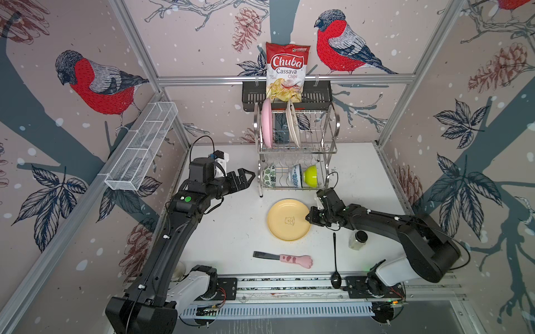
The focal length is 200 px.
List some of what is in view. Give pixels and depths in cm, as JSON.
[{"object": "small black lid jar", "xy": [353, 243], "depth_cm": 79.6}, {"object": "pink cat paw spatula", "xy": [304, 261], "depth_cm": 79.4}, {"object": "black spoon", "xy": [336, 281], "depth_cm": 75.9}]
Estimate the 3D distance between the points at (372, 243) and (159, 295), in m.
0.782
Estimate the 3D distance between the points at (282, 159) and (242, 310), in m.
0.657
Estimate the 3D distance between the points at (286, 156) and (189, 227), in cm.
66.4
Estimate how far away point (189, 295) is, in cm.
53.6
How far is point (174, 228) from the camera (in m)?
0.456
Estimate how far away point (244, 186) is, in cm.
63.5
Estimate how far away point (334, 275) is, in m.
0.772
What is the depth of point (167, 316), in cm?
40.2
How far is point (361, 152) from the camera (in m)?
1.207
